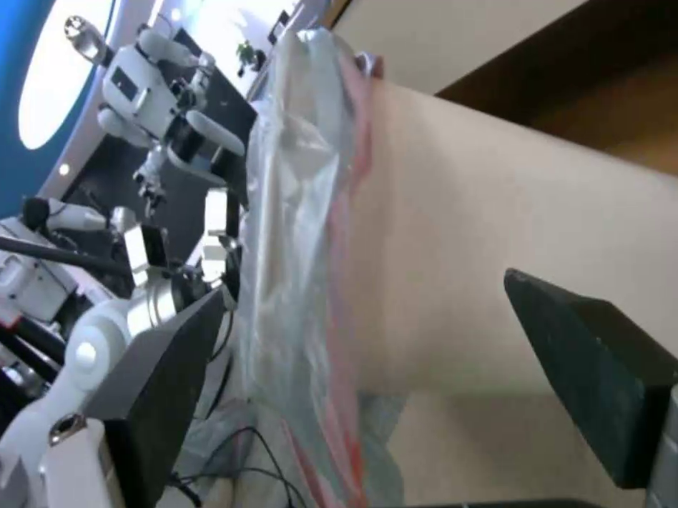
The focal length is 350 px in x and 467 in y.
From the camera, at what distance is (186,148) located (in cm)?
179.4

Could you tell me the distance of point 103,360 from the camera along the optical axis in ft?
1.213

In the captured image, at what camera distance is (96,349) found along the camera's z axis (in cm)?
36.9

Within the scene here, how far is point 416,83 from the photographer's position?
1.584ft
